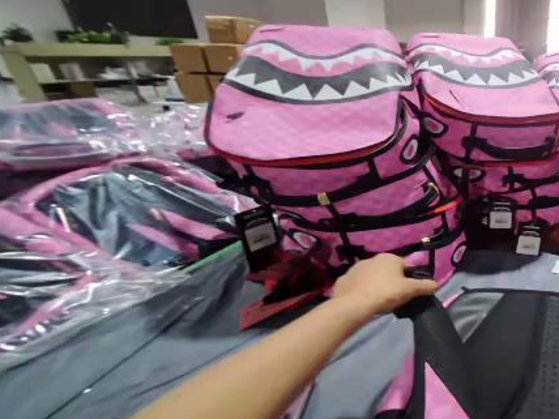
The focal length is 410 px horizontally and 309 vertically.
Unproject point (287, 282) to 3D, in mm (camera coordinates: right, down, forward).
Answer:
(14, 178, 854)

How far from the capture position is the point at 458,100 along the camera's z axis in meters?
0.727

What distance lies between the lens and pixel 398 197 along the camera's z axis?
711mm

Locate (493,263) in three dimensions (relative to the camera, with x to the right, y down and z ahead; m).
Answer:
(0.412, 0.160, 0.802)

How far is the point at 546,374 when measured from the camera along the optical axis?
36.5 centimetres

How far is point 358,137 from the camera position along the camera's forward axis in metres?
0.700

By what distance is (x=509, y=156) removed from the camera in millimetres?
733

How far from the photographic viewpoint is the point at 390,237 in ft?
2.390

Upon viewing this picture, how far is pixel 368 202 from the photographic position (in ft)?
2.367

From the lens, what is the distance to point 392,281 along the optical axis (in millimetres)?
396

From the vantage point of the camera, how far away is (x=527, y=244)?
0.800m

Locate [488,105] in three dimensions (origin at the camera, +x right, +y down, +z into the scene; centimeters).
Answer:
(35.2, -26.2, 69.9)
